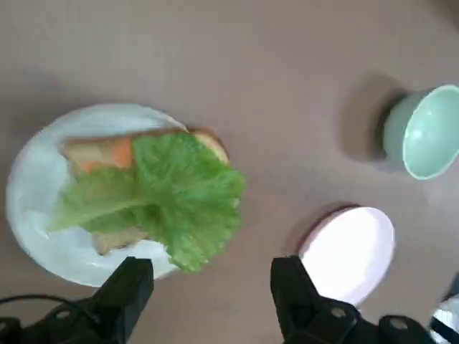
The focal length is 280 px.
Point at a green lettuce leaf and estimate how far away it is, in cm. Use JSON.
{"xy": [179, 193], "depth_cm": 24.6}
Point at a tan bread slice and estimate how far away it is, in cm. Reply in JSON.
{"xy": [79, 150], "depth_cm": 23.2}
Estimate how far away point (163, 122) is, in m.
0.259
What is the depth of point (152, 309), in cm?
33.2
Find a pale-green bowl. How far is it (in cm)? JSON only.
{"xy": [421, 127], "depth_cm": 39.3}
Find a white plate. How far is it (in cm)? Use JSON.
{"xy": [66, 252], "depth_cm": 26.6}
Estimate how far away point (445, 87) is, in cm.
33.7
